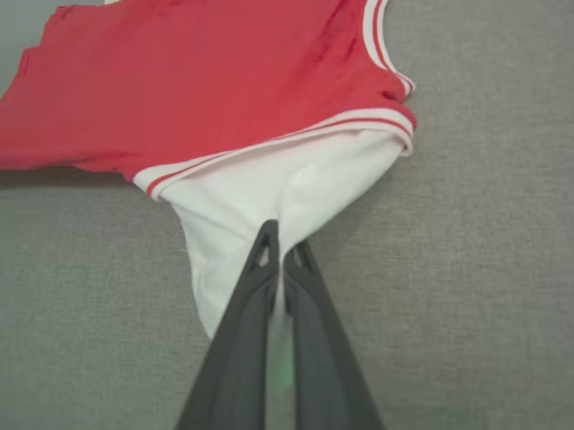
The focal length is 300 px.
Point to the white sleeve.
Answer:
(272, 196)

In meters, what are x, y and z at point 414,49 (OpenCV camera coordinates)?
(0.095, -0.124, 0.216)

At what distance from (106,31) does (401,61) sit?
0.301m

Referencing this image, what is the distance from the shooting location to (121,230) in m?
0.218

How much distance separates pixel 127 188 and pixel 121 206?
16mm

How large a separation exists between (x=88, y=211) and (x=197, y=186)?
120 millimetres

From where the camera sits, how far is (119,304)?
0.664 ft

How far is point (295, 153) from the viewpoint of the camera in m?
0.174

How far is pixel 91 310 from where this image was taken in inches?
8.14

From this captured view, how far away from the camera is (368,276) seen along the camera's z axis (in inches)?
6.70

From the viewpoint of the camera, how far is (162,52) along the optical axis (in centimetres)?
26.7

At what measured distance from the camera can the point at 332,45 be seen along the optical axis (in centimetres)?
22.6

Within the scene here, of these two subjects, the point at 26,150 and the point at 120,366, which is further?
the point at 26,150

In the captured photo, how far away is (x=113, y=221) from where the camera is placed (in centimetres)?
22.2

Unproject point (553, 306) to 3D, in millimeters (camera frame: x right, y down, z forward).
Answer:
(137, 47, 148)

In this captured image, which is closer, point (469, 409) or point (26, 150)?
point (469, 409)

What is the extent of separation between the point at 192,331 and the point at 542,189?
22.5 centimetres

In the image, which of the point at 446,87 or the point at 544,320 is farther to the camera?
the point at 446,87
